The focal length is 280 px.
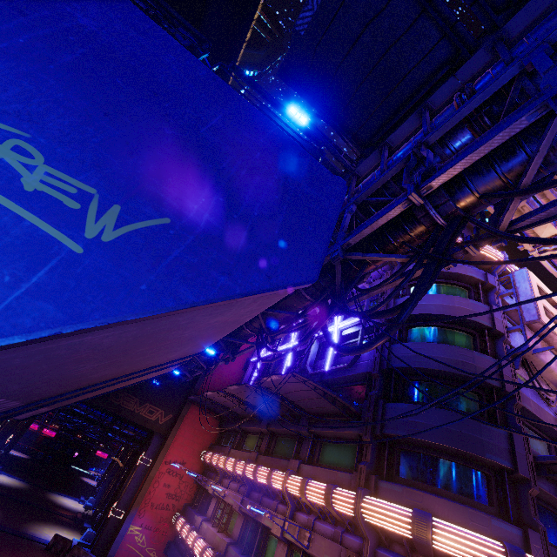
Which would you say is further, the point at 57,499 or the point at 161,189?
the point at 57,499

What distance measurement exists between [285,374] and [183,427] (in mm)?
18545

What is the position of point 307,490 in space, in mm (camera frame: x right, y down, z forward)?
(1337, 9720, 12773)

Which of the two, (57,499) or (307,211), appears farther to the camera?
(57,499)

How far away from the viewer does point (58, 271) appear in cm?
257

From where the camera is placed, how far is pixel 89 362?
428cm

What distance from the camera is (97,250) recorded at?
9.23 ft

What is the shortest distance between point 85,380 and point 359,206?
9.34 meters

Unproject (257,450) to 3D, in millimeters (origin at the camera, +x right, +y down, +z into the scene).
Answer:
(-1580, 12739, 20641)

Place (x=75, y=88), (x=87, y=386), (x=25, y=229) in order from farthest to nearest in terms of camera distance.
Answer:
(x=87, y=386), (x=75, y=88), (x=25, y=229)

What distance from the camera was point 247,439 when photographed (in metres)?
22.7

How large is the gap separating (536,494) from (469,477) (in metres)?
2.11

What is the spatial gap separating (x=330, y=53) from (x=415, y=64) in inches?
102

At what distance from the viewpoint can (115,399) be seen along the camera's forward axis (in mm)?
25750

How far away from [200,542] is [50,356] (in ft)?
71.0

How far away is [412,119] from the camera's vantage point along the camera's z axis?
28.9ft

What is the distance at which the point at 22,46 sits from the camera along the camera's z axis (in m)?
3.28

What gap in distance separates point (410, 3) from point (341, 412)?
14.8m

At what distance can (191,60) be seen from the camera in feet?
15.7

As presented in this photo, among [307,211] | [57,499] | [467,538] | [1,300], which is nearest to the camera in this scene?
[1,300]

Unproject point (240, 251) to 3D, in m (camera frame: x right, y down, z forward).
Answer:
(-0.50, -0.35, 3.71)

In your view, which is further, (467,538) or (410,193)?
(467,538)

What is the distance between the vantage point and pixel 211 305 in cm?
330
